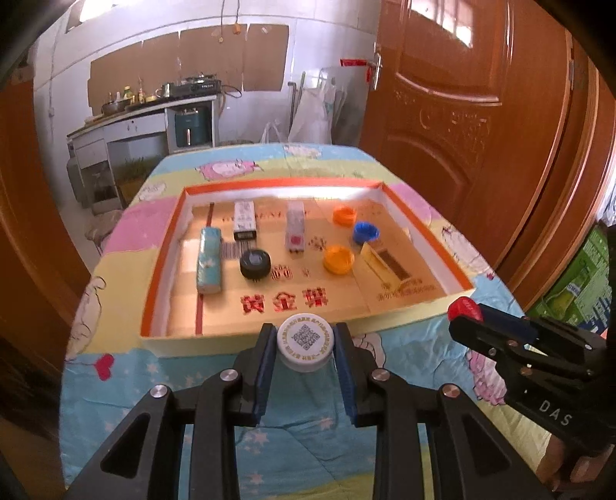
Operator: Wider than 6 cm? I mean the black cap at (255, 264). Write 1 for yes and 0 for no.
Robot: 0
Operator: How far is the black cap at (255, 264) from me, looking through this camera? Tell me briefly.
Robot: Close to 21.3 cm.
